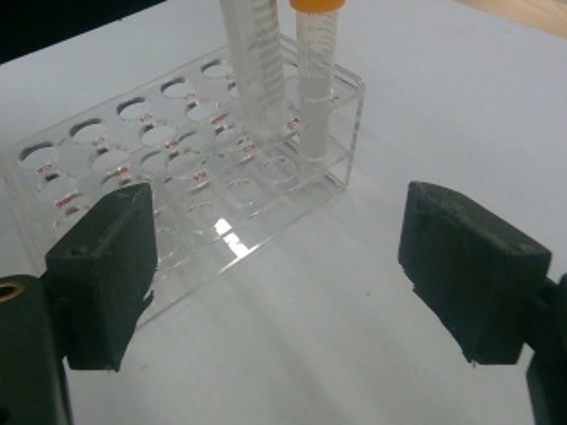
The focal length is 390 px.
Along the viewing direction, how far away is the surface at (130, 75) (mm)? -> Roughly 317 millimeters from the viewpoint.
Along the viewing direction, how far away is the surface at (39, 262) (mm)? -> Roughly 203 millimeters from the viewpoint.
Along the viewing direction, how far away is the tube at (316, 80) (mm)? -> Roughly 173 millimeters from the viewpoint.
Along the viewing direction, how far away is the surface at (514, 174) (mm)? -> Roughly 239 millimeters from the viewpoint.
